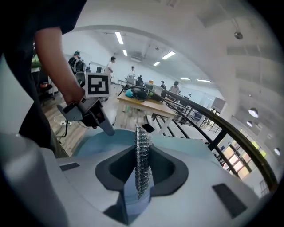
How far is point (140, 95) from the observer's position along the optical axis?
35.93 inches

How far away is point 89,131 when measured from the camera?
215 millimetres

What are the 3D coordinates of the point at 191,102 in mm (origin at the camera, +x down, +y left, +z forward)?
(-141, -679, 801)

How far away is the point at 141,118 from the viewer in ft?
6.769

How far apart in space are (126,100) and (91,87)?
0.606 m

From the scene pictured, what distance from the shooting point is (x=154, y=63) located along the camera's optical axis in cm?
453.7

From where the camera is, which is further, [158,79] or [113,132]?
[158,79]

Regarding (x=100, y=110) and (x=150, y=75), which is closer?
(x=100, y=110)

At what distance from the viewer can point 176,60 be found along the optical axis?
3290 mm

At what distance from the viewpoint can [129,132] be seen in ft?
0.853

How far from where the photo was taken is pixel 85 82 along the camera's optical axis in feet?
0.401

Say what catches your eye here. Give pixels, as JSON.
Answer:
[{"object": "silver mesh scrubber", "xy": [141, 137]}]

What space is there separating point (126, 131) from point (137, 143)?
0.571 feet

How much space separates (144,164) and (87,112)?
0.185 m

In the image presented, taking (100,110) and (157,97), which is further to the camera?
(157,97)

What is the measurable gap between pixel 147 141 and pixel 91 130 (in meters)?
0.252

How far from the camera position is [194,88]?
4.725 metres

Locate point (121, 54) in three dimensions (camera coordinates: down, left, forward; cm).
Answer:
(-455.0, 163.5, 417.0)
